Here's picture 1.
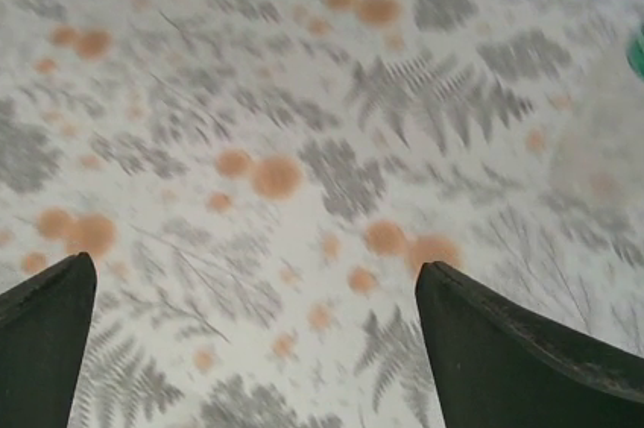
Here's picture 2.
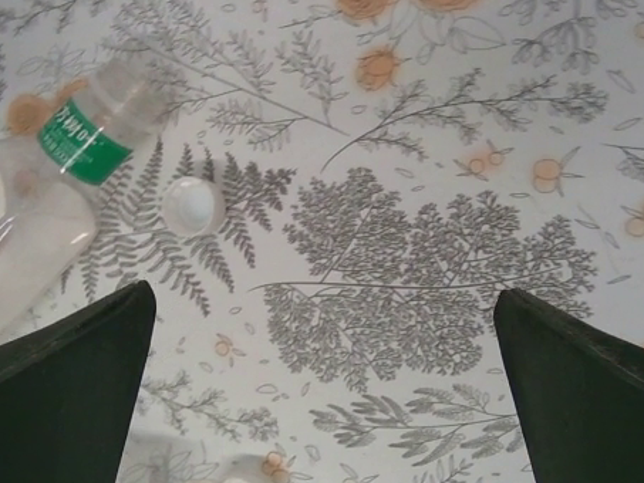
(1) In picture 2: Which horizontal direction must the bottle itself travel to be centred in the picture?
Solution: right
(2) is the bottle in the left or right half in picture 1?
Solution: right
